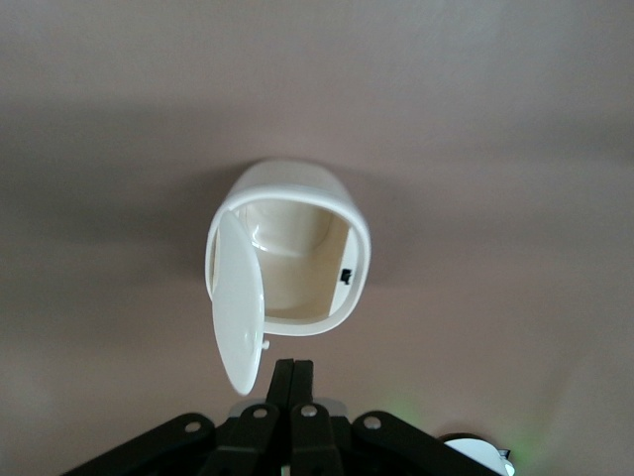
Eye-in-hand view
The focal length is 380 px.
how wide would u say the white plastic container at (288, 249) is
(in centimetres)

13 cm.

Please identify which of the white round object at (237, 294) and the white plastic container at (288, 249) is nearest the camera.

The white round object.

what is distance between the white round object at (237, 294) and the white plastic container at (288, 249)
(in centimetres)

17 cm.

